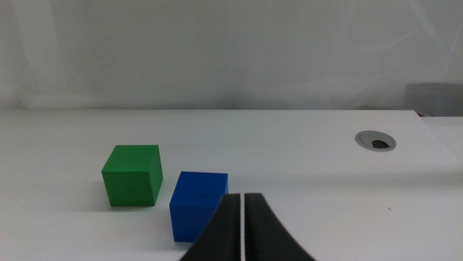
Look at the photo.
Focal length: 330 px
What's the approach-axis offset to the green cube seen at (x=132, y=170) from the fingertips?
approx. 20.9 centimeters

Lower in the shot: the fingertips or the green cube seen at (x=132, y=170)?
the fingertips

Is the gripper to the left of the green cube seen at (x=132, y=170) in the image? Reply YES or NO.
NO

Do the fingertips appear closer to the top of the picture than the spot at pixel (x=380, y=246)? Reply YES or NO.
YES

